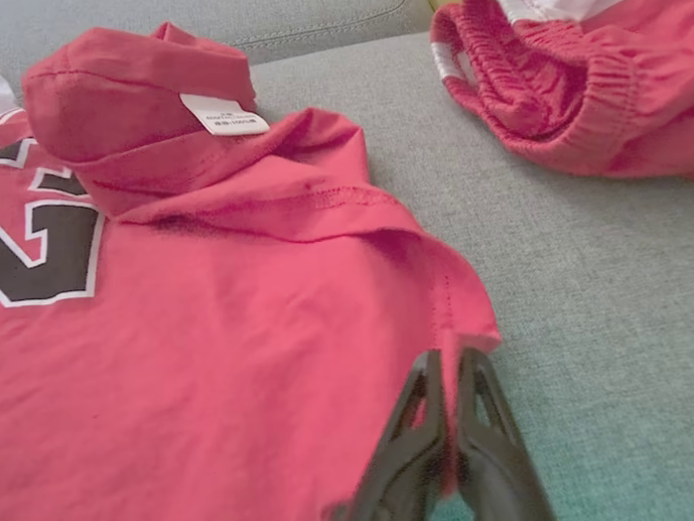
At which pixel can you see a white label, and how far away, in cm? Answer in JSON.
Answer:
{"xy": [223, 116], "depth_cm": 20.8}

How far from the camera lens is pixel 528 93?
19.4 cm

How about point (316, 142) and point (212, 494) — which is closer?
point (212, 494)

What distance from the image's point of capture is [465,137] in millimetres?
219

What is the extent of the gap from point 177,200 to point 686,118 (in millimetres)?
172

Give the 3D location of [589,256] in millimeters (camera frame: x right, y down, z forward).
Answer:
(82, -1, 158)

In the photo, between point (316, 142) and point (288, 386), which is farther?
point (316, 142)

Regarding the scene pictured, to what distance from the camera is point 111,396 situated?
148mm

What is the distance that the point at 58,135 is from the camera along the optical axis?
0.635ft

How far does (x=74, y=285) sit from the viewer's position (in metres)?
0.183

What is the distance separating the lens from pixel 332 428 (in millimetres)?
120

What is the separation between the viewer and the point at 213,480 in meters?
0.123

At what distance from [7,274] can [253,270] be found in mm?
88

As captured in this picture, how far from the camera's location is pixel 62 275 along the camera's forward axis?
186 mm

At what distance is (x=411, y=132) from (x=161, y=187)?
106 millimetres

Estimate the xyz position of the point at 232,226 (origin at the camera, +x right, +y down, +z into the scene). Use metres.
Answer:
(-0.038, -0.011, 0.180)

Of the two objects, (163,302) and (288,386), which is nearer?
(288,386)

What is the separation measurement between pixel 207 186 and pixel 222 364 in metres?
0.078
